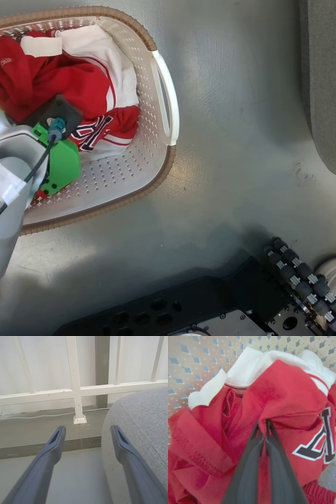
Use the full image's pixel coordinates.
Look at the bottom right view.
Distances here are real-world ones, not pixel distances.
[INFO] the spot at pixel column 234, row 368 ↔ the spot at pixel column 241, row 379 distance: 0.018 metres.
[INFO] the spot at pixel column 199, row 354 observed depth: 0.097 metres.
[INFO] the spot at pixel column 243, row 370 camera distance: 0.138 metres.
